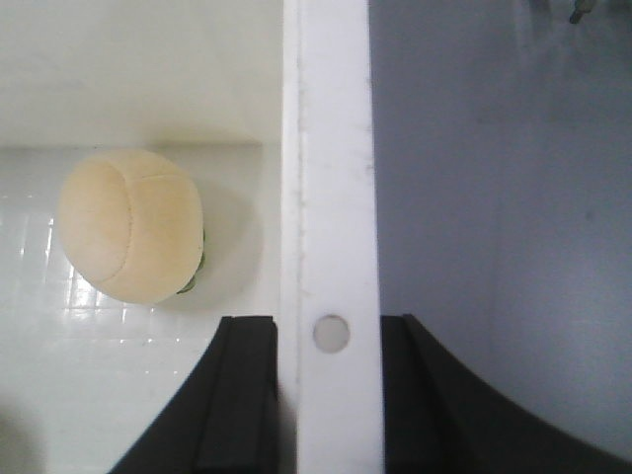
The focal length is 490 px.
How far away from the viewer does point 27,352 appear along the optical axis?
0.367 meters

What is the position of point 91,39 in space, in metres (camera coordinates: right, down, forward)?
(-0.100, -0.081, 0.220)

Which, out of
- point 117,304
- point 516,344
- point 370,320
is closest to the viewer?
point 370,320

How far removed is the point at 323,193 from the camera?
0.087 m

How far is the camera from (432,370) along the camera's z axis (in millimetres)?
85

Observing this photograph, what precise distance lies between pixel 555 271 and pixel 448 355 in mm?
1153

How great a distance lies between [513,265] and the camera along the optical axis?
110.3cm

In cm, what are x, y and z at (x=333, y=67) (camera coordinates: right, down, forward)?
(0.3, -2.9, 9.3)

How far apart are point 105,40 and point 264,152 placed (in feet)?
0.671

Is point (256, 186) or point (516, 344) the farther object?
point (516, 344)

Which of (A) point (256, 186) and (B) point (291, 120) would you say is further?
(A) point (256, 186)

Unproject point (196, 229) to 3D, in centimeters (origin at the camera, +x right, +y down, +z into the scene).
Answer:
(-8.2, 0.6, 33.5)

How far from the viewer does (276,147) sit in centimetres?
43.0

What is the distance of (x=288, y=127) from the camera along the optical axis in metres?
0.093

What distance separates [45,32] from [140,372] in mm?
229

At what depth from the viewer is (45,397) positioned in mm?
326

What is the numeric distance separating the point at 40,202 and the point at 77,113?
0.126 metres

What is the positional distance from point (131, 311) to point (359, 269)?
0.323 m

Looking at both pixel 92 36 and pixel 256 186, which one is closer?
pixel 92 36

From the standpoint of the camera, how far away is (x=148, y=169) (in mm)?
288

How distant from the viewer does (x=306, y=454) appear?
0.070 metres

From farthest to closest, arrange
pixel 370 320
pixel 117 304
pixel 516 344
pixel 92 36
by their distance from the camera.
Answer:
pixel 516 344 > pixel 117 304 > pixel 92 36 > pixel 370 320

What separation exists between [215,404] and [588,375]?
1.201m
